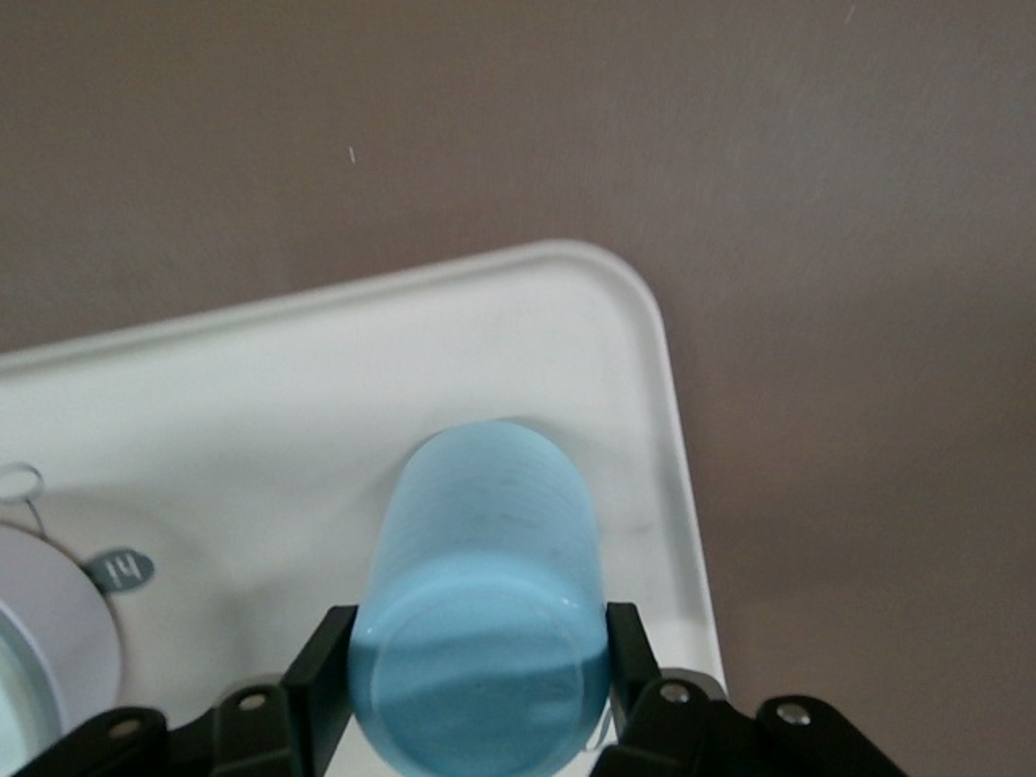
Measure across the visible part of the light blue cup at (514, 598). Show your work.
Physical size: about 5.2 cm
Edges: (363, 598), (602, 598)
Size in the image = 602 - 363 = 239 px
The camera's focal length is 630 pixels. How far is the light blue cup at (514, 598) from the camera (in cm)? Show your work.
Depth = focal length * physical size / size in the image = 630 * 5.2 / 239 = 13.7 cm
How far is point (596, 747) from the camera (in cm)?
22.3
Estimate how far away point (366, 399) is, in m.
0.21
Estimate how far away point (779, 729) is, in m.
0.10
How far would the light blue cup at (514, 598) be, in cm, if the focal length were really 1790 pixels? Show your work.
Depth = focal length * physical size / size in the image = 1790 * 5.2 / 239 = 38.9 cm
